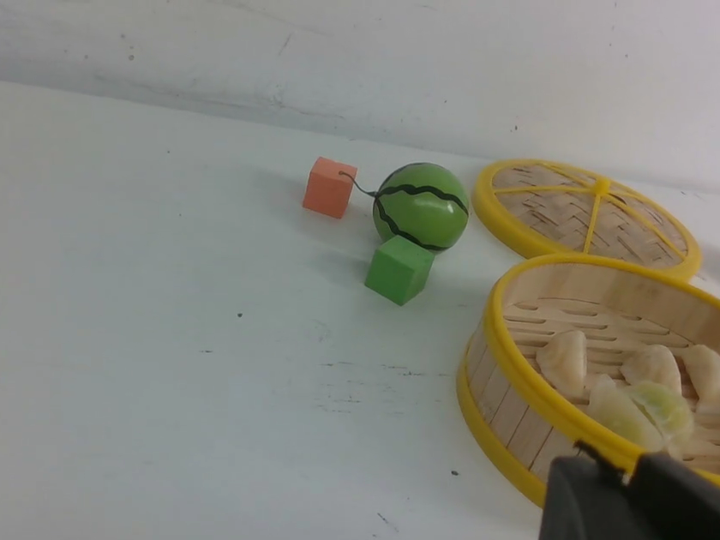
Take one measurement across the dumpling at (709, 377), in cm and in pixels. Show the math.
True size ~ 4.9 cm
Opposite edges: (701, 344), (719, 413)
Size in pixels = sqrt((719 - 701)**2 + (413 - 344)**2) = 71 px
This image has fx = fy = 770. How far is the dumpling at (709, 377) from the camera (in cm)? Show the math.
Distance = focal length * true size / size in pixels = 770 * 4.9 / 71 = 53.1 cm
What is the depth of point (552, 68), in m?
0.810
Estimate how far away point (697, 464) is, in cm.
47.0
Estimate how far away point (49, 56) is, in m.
0.765
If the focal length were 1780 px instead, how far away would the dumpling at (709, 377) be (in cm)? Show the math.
Distance = focal length * true size / size in pixels = 1780 * 4.9 / 71 = 122.8 cm
